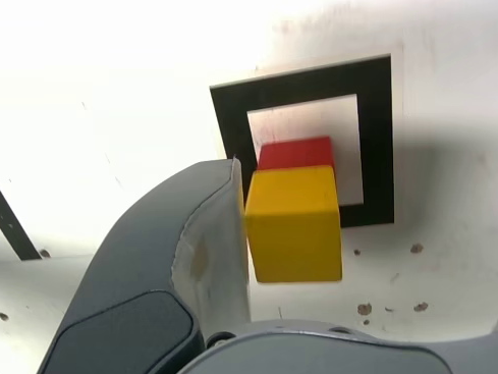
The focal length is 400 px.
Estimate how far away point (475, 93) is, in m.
0.208
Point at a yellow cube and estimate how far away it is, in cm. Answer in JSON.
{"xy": [292, 205], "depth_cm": 17.8}
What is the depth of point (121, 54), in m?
0.222
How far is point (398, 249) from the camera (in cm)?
26.7
